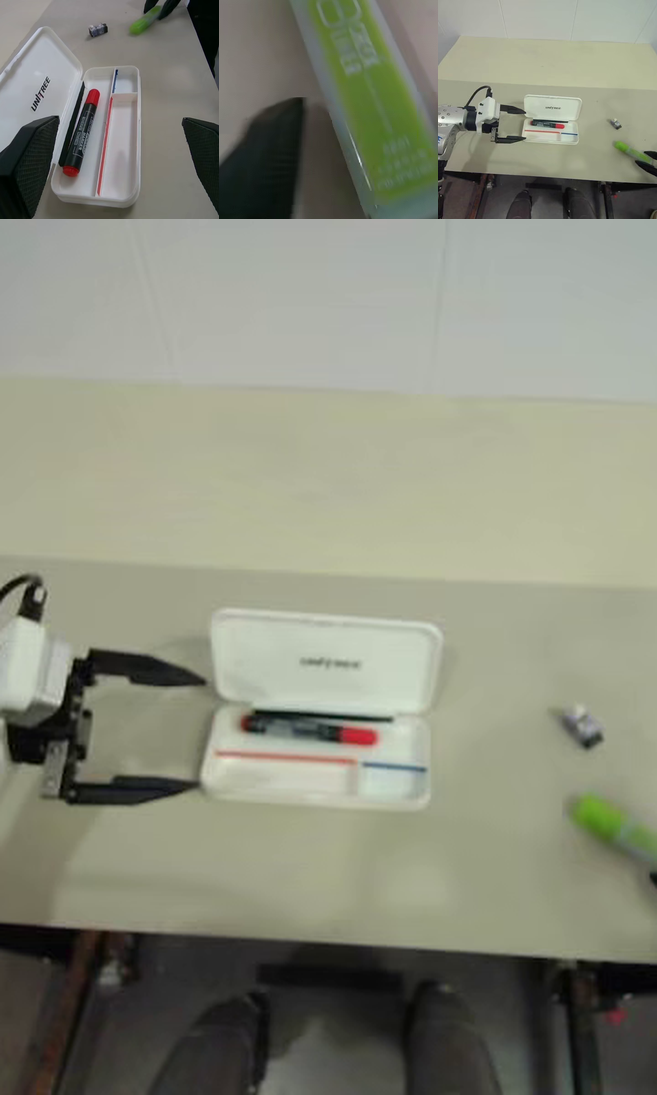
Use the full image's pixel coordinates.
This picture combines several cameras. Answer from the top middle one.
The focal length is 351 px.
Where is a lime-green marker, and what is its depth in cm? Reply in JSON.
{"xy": [360, 64], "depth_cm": 9.4}
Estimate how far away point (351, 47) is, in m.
0.096
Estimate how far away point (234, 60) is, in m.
0.112
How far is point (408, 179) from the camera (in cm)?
8.5
